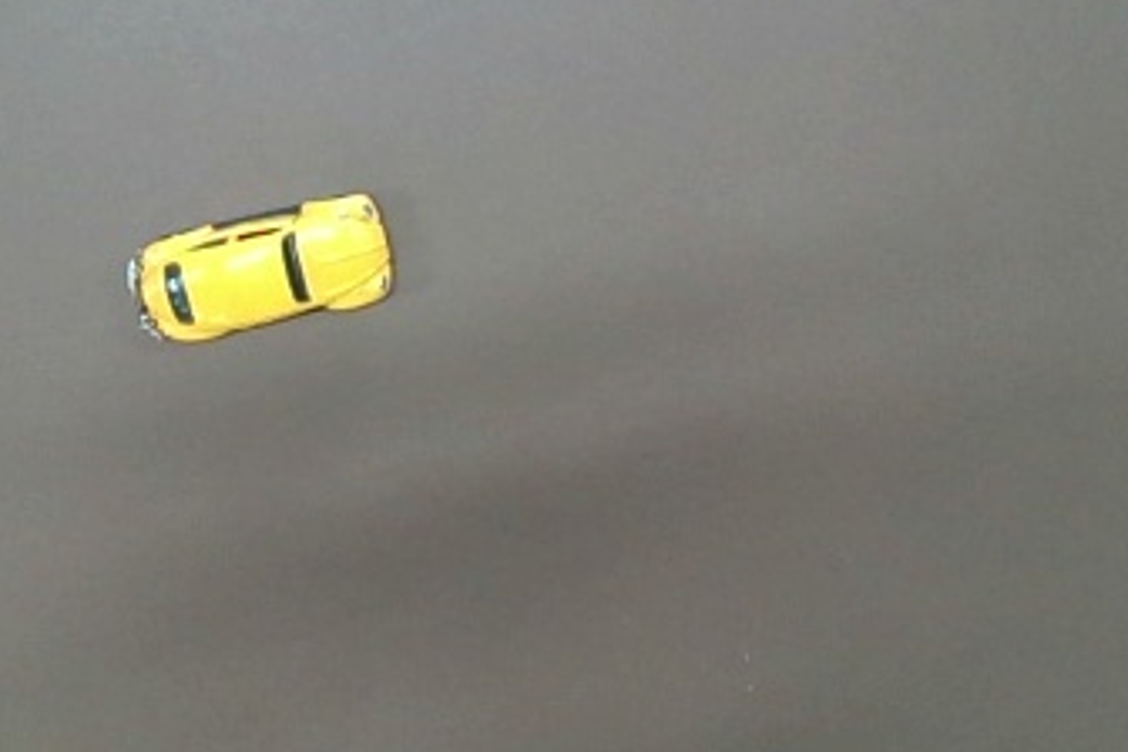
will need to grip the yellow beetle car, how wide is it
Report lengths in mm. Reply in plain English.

The yellow beetle car is approximately 43 millimetres in width.

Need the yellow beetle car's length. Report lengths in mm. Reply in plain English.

A ruler laid along the yellow beetle car would read about 110 millimetres.

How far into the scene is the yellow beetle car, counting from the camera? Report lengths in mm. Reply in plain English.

The camera sees the yellow beetle car at a depth of 535 millimetres.

